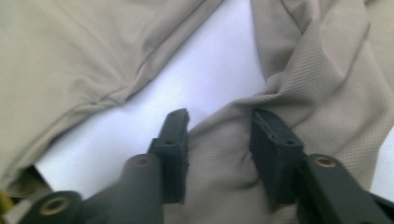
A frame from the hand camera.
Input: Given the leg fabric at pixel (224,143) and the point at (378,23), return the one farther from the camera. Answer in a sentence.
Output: Given the leg fabric at pixel (224,143) and the point at (378,23), the farther one from the lens is the point at (378,23).
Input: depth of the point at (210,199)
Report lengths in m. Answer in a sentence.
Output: The depth of the point at (210,199) is 0.086 m.
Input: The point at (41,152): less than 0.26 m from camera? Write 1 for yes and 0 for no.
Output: 1
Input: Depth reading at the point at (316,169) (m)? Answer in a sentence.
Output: The estimated depth of the point at (316,169) from the camera is 0.061 m.
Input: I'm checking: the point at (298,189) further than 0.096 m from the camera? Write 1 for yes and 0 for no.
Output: 0
